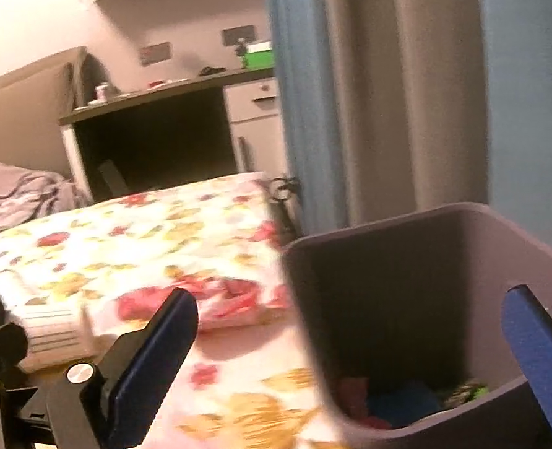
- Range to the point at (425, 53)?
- About 36.1 cm
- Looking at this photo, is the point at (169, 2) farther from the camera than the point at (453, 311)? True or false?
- True
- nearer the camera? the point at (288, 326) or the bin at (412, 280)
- The point at (288, 326)
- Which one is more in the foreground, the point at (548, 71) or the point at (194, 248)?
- The point at (548, 71)
